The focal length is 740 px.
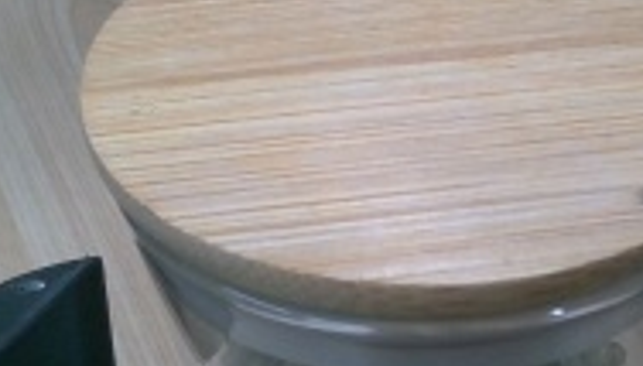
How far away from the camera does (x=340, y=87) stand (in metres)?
0.087

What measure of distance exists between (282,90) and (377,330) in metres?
0.032

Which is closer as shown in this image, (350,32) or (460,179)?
(460,179)

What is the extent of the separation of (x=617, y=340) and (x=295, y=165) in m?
0.038

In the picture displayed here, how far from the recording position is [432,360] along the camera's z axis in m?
0.071

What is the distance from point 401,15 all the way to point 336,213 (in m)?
0.037

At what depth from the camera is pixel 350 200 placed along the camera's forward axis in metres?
0.073

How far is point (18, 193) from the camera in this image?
23.6 centimetres

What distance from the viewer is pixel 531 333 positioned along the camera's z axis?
6.9cm

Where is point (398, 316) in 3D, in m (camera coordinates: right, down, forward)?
(0.007, 0.012, 0.067)

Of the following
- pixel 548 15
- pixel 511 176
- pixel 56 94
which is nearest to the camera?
pixel 511 176

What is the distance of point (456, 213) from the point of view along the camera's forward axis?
70 millimetres

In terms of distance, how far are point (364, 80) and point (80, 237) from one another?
153mm

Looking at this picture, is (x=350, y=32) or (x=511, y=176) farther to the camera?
(x=350, y=32)

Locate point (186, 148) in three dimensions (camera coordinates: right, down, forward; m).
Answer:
(-0.014, -0.003, 0.081)

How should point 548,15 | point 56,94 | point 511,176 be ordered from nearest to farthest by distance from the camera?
point 511,176 → point 548,15 → point 56,94

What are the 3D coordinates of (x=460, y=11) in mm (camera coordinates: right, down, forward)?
(18, -22, 97)

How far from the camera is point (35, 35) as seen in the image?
0.305m

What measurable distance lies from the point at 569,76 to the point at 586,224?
0.078ft

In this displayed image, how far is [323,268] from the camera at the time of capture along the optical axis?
6.7cm

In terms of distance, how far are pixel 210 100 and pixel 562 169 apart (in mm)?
40

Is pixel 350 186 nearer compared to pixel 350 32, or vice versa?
pixel 350 186

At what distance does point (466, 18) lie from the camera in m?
0.096
